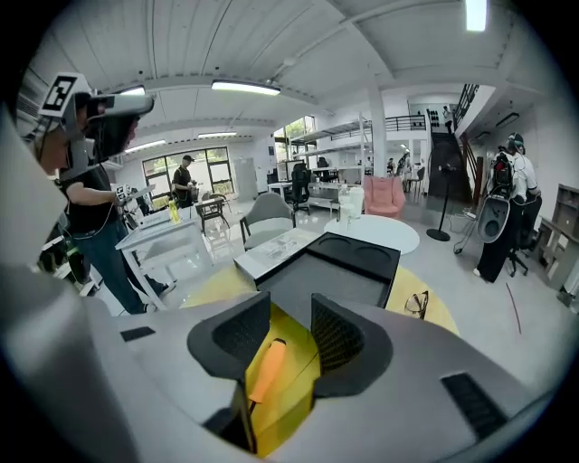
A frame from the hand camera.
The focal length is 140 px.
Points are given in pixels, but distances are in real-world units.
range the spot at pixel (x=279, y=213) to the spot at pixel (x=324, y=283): 124.9 centimetres
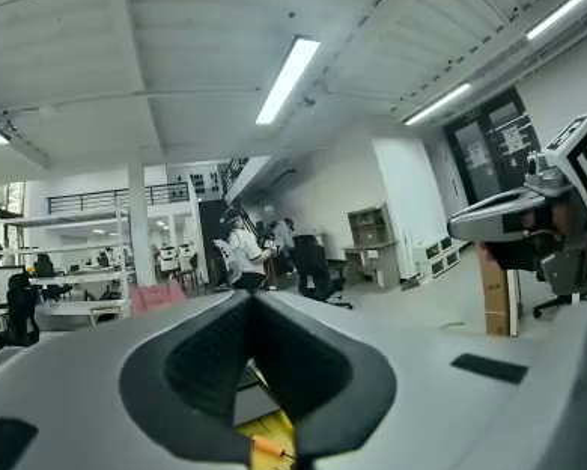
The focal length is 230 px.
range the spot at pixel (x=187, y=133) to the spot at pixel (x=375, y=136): 313.0 centimetres
